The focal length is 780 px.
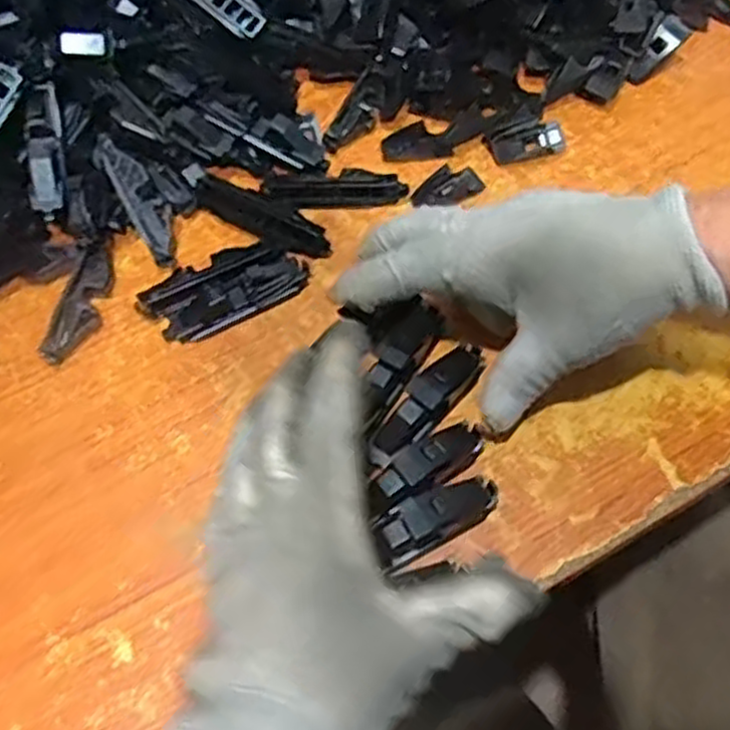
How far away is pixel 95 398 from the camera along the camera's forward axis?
0.405 metres

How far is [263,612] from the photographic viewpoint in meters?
0.276

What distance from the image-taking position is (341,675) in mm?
263

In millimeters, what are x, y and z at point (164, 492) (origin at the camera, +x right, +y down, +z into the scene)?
(-96, 61, 377)

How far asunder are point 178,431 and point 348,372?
12.3cm

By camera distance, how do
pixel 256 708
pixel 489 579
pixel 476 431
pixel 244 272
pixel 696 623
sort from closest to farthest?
pixel 256 708 < pixel 489 579 < pixel 476 431 < pixel 244 272 < pixel 696 623

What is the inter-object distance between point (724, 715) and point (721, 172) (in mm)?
303

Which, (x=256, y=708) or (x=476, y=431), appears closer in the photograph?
(x=256, y=708)

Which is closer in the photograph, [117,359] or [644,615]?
[117,359]

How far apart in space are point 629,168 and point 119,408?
31.1 centimetres

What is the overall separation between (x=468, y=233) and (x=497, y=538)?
0.459ft

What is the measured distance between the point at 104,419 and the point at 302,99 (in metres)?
0.234

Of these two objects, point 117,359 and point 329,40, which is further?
point 329,40

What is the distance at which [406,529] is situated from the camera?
1.115 feet

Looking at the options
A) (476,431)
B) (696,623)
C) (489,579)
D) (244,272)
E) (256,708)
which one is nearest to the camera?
(256,708)

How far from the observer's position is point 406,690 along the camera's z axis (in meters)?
0.270

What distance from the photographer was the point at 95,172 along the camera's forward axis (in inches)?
16.91

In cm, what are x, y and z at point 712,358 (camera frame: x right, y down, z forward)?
(17.5, -0.3, 38.9)

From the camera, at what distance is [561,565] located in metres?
0.346

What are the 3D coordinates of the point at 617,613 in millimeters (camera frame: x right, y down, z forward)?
(159, 156, 487)

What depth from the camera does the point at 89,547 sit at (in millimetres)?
367

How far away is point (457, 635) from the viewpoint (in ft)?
0.930

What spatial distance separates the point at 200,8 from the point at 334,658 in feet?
1.183
